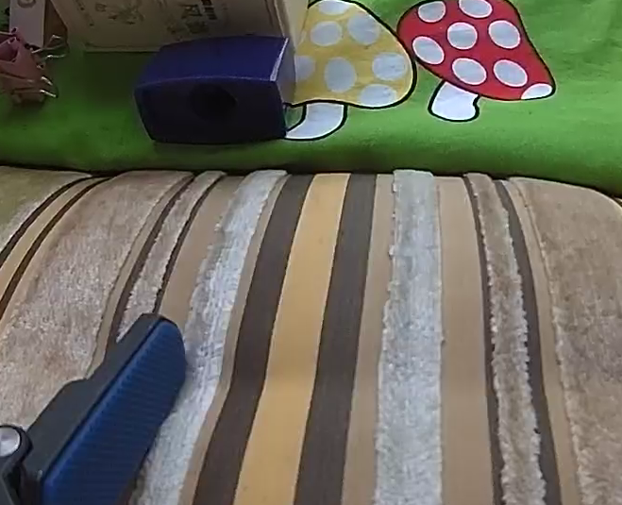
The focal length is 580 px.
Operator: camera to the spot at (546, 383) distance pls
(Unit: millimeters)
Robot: 102 mm
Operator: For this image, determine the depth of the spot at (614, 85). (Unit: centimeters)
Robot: 17.8 cm
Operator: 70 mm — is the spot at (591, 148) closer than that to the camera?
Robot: no
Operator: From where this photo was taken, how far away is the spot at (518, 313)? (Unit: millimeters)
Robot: 113 mm
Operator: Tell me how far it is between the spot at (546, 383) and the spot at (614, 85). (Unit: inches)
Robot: 5.1 in
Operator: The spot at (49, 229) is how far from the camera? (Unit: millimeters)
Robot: 154 mm
